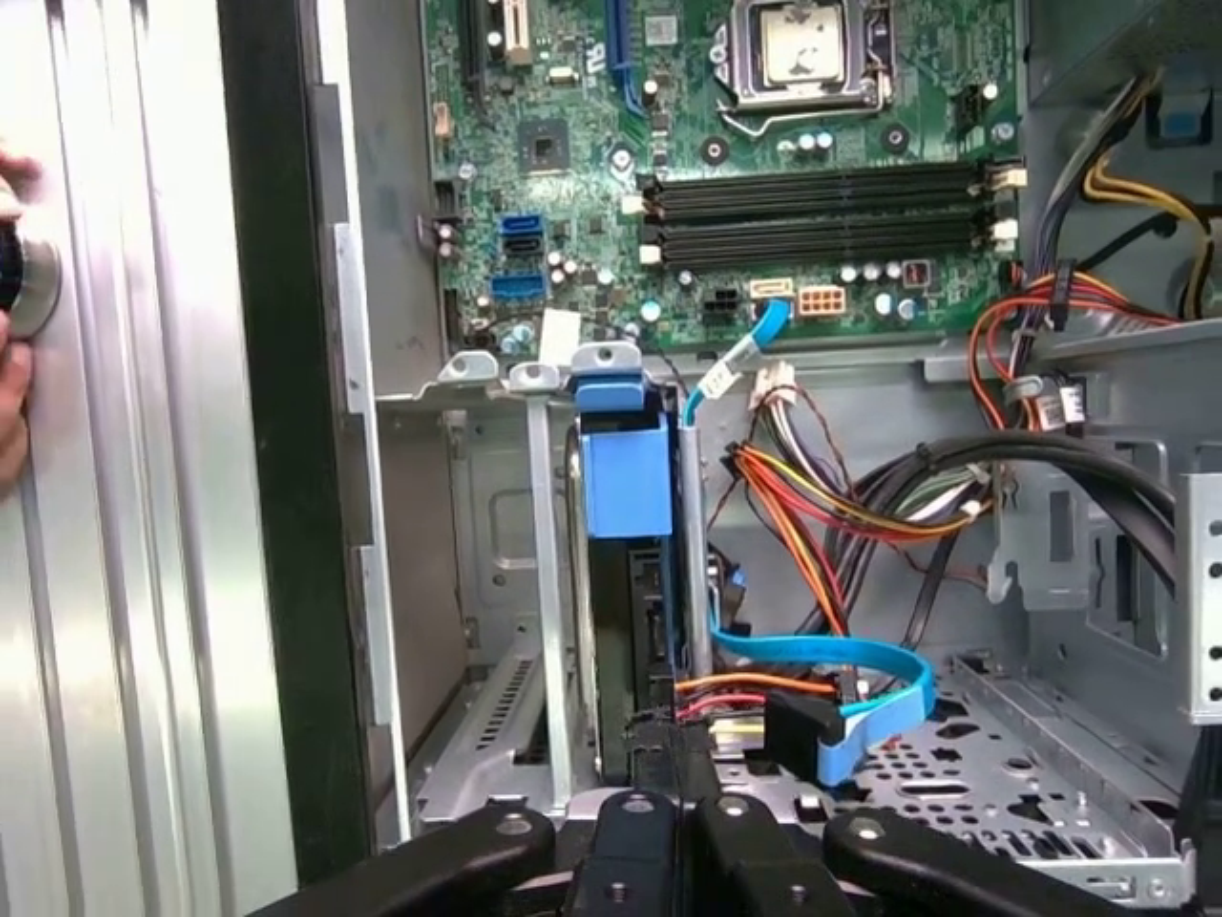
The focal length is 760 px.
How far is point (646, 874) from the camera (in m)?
0.094
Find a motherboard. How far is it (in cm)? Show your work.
Pixel: (659, 167)
Edge pixels: (434, 177), (1024, 177)
Size in pixels = 1024 - 434 = 590 px
Real size ≈ 24.4 cm
Distance from the camera = focal length × real size / size in pixels = 760 × 24.4 / 590 = 31.4 cm
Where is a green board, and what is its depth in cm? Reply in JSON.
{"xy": [951, 42], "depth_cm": 31.4}
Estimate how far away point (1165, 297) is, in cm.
32.6
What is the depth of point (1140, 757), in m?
0.253
